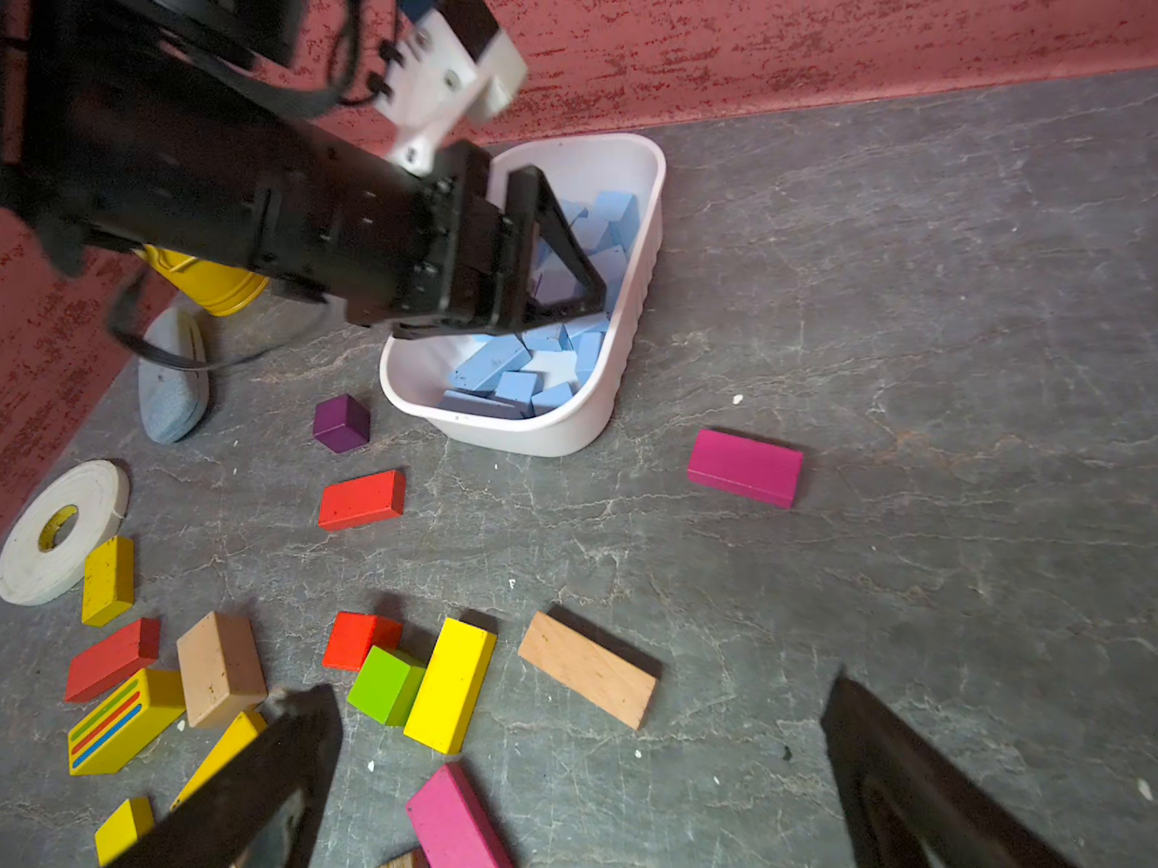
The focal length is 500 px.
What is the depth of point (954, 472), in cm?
27.0
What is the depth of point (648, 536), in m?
0.301
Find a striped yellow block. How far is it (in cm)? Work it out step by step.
Location: (122, 719)
Edges: (103, 699), (145, 746)
Span in the image = sqrt((145 - 103)^2 + (746 - 699)^2) = 63 px
True span: about 3.9 cm
Distance from the camera = focal length * true span / span in the image = 500 * 3.9 / 63 = 31.0 cm
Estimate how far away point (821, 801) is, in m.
0.223
